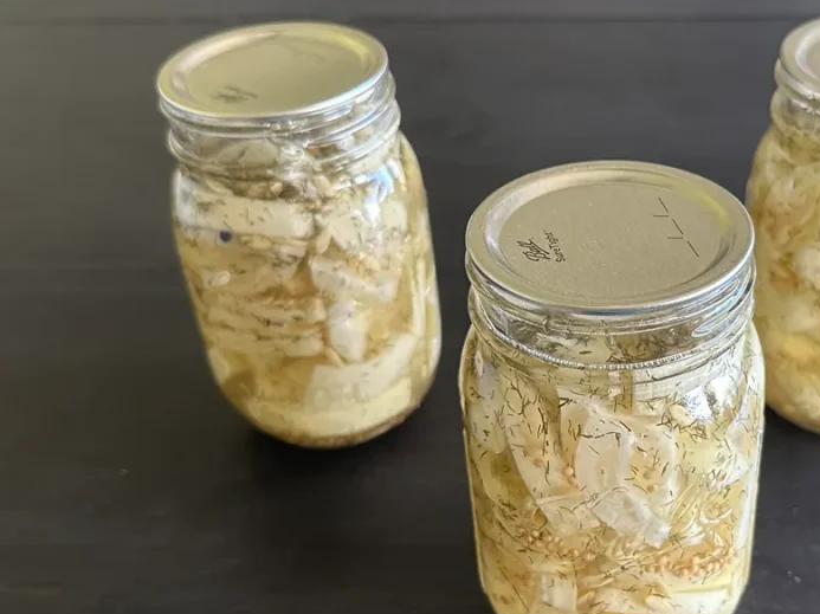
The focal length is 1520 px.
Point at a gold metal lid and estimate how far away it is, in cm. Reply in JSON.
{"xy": [608, 237], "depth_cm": 39.2}
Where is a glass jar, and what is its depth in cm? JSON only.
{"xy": [612, 413], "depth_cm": 38.2}
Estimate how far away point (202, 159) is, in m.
0.46
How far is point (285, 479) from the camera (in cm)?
51.9
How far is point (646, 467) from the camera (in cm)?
38.7
